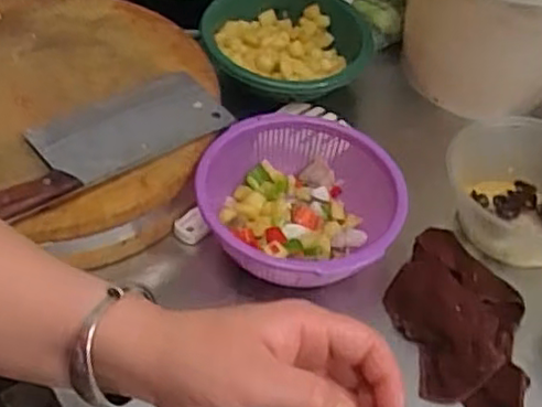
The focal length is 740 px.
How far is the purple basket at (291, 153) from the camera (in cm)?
73.5
